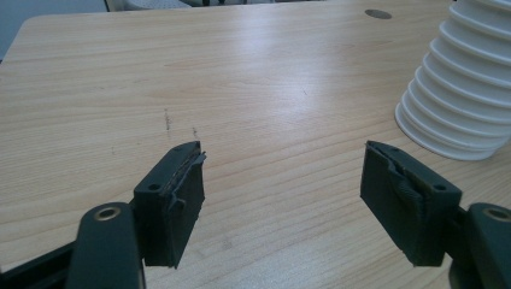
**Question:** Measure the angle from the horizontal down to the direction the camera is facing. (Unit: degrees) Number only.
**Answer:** 45

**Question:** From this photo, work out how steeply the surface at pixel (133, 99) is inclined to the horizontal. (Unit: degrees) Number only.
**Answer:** 0

